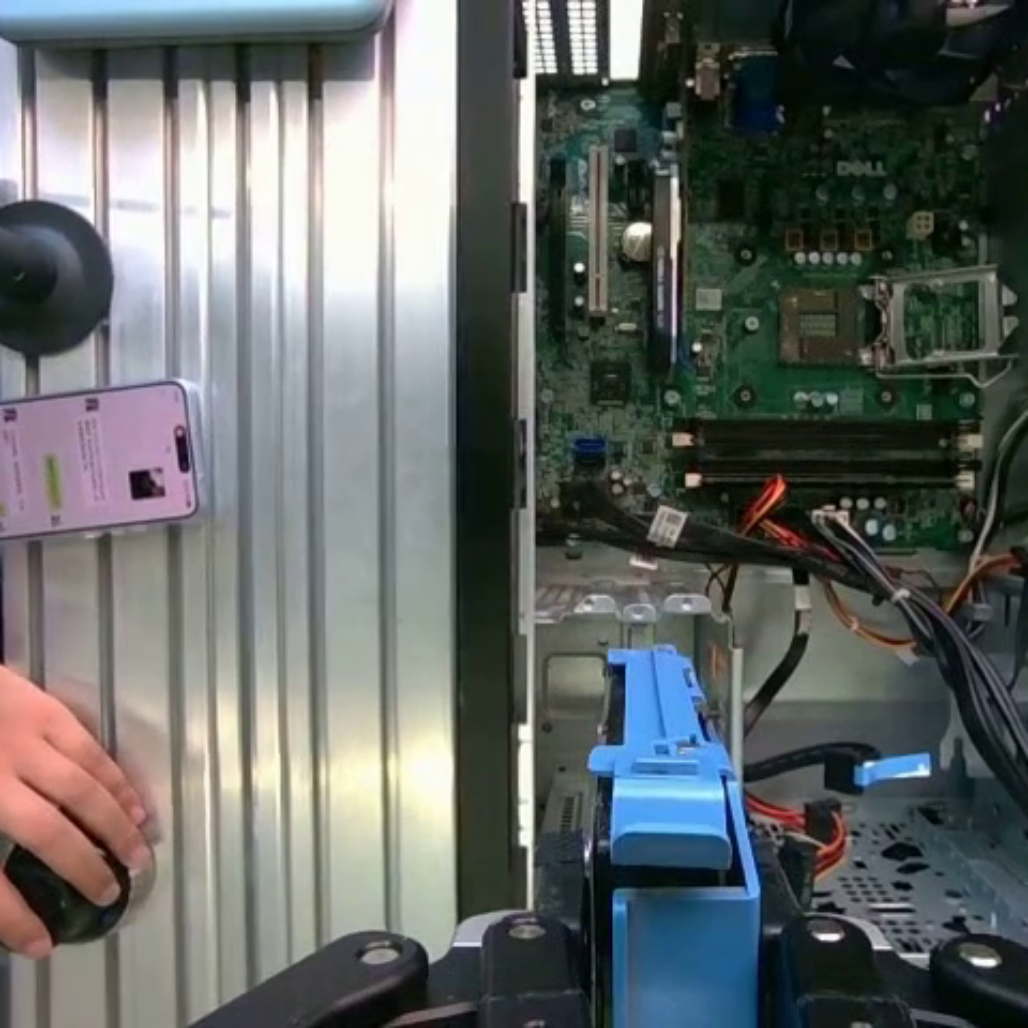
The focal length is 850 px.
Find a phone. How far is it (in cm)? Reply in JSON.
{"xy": [101, 459], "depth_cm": 45.9}
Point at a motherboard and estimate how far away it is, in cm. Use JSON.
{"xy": [759, 311], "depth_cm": 44.9}
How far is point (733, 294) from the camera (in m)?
0.449
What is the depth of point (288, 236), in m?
0.461
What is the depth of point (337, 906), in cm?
47.2
